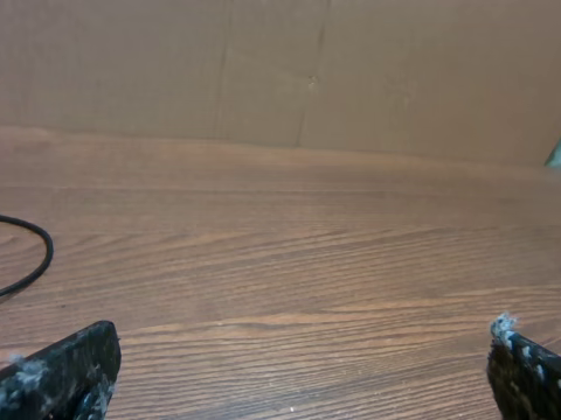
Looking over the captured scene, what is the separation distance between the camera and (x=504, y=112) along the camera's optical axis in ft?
2.49

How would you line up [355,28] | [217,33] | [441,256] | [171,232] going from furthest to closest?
[355,28], [217,33], [441,256], [171,232]

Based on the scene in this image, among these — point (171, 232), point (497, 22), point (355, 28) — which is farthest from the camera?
point (497, 22)

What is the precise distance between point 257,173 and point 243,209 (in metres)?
0.10

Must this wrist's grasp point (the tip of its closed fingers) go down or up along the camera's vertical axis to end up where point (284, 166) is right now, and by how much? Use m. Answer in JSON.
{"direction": "up", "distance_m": 0.101}

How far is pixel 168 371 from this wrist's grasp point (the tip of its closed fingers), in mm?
205

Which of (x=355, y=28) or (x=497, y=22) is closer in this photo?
(x=355, y=28)

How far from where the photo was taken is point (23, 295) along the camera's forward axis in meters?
0.30

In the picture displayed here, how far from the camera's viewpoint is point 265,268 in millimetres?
374

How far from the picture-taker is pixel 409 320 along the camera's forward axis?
1.145 ft

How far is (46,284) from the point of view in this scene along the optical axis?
0.31 meters

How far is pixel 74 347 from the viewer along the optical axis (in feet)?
0.27

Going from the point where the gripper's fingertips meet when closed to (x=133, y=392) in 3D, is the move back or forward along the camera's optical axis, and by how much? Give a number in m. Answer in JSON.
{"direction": "forward", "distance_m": 0.154}

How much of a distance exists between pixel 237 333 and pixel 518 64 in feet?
2.44

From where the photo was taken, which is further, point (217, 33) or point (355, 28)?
point (355, 28)

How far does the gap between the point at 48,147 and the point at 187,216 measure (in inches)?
8.55

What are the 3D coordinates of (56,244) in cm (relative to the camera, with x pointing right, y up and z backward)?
(-19.8, -3.1, -35.2)

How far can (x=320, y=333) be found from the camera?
0.32 metres

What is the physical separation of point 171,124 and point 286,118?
0.18m

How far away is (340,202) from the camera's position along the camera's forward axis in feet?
1.71

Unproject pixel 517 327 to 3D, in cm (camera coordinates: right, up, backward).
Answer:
(24.2, -12.0, -36.8)

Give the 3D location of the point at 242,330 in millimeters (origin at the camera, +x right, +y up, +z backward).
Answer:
(-30, -97, -307)

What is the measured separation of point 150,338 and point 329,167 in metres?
0.41

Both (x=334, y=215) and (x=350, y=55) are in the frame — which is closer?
(x=334, y=215)

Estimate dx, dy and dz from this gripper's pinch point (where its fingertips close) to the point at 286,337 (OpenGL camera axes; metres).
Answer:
(-0.001, -0.069, -0.212)

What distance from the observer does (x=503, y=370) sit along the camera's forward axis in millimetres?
85

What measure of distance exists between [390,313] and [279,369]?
0.13 m
